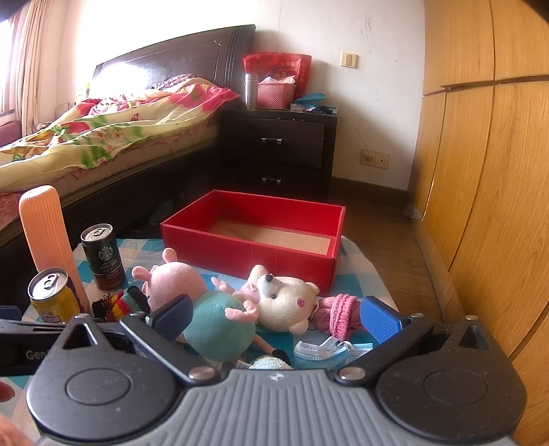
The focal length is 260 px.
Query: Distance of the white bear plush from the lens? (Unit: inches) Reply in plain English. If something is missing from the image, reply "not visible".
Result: Roughly 11.0 inches.
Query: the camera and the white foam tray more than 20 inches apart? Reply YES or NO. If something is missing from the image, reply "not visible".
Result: not visible
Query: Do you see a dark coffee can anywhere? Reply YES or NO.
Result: YES.
